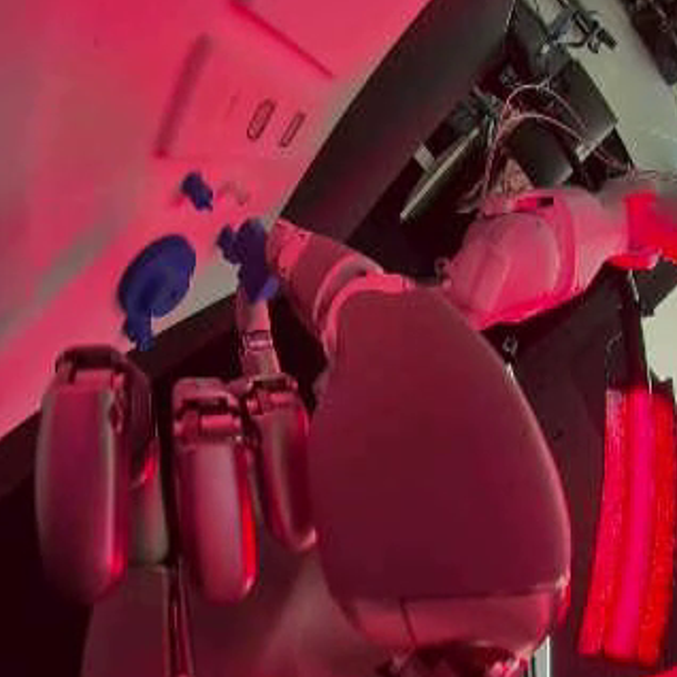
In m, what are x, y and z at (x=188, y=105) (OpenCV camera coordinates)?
(-0.067, -0.086, 0.103)

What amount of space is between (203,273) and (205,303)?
0.063 m

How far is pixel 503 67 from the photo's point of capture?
0.435m

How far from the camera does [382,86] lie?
240mm

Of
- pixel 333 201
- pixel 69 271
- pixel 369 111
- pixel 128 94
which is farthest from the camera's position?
pixel 333 201

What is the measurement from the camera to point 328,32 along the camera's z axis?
5.26 inches

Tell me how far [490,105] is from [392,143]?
0.949 metres

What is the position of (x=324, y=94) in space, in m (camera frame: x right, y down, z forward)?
(-0.009, -0.145, 0.185)

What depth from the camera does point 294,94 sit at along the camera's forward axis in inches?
6.23

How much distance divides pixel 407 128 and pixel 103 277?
1.422ft

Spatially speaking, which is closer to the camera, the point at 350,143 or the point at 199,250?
the point at 199,250

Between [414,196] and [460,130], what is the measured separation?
406mm

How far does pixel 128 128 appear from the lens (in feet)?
0.293

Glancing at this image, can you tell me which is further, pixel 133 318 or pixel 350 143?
pixel 350 143

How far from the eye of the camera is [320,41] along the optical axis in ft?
0.444

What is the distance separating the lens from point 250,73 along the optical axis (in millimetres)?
118

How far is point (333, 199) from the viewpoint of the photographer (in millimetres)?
402

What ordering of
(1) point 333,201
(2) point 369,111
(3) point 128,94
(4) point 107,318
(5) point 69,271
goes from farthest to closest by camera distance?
1. (1) point 333,201
2. (2) point 369,111
3. (4) point 107,318
4. (5) point 69,271
5. (3) point 128,94

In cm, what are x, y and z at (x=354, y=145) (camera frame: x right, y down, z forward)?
(2.0, -18.3, 31.2)

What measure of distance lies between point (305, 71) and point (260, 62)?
4.2 centimetres

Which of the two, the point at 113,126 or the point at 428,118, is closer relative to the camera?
the point at 113,126

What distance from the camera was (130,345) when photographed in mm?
215

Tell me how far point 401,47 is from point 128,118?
0.231 metres
